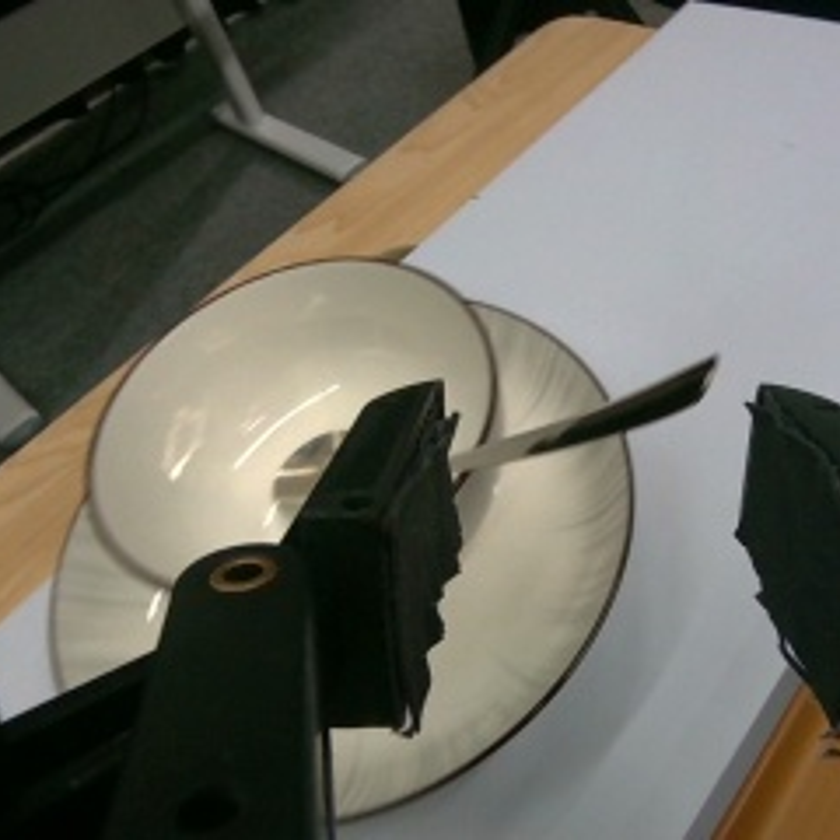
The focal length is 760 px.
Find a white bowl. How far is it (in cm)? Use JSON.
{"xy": [334, 330], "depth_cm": 24.1}
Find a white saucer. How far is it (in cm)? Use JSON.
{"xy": [530, 593], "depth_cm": 22.6}
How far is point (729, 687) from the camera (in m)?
0.21
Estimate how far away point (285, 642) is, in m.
0.06
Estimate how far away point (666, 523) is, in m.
0.24
